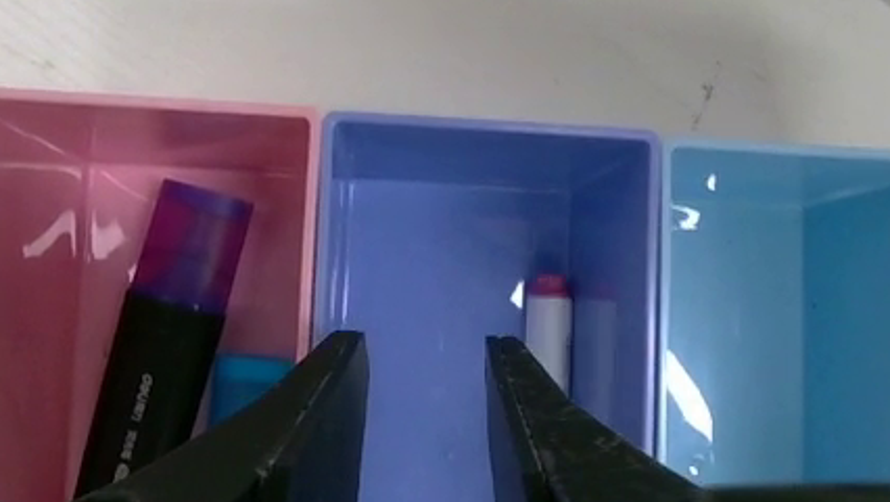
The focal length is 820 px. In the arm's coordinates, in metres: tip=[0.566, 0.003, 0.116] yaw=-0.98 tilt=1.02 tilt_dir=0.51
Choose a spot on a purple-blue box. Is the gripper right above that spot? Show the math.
Purple-blue box: pixel (410, 218)
Where the gripper would land: (397, 353)
Gap right in the image ≈ 0.005 m
Gap up in the image ≈ 0.039 m
Image right, in the arm's axes = (cos(yaw), sin(yaw)) = (cos(-0.98), sin(-0.98)) = (0.557, -0.830)
Image up, in the arm's axes = (-sin(yaw), cos(yaw)) = (0.830, 0.557)
Move = gap right · image right + gap up · image up = 0.005 · (0.557, -0.830) + 0.039 · (0.830, 0.557) = (0.035, 0.018) m
Target = tip + move = (0.566, 0.003) + (0.035, 0.018) = (0.601, 0.021) m
Length of the move = √(0.035² + 0.018²) = 0.039 m
Lined up (within 0.02 m)? 0.039 ≥ 0.02, so no
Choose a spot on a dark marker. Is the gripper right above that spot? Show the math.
Dark marker: pixel (168, 323)
Where the gripper would land: (397, 353)
Gap right in the image ≈ -0.062 m
Gap up in the image ≈ 0.008 m
Image right, in the arm's axes = (cos(yaw), sin(yaw)) = (cos(-0.98), sin(-0.98)) = (0.557, -0.830)
Image up, in the arm's axes = (-sin(yaw), cos(yaw)) = (0.830, 0.557)
Move = gap right · image right + gap up · image up = -0.062 · (0.557, -0.830) + 0.008 · (0.830, 0.557) = (-0.028, 0.056) m
Target = tip + move = (0.566, 0.003) + (-0.028, 0.056) = (0.538, 0.059) m
Length of the move = √((-0.028)² + 0.056²) = 0.063 m
Lined up (within 0.02 m)? 0.063 ≥ 0.02, so no
